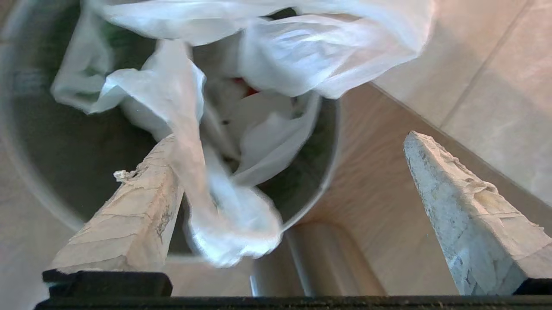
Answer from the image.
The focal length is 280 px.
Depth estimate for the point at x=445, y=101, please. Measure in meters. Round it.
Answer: ~0.57 m
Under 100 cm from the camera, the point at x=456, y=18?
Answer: Yes
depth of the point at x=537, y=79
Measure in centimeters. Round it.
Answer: ~60 cm
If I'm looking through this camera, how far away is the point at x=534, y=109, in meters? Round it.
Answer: ~0.63 m
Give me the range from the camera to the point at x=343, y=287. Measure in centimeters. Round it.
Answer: ~44 cm
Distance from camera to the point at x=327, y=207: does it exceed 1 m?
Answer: No
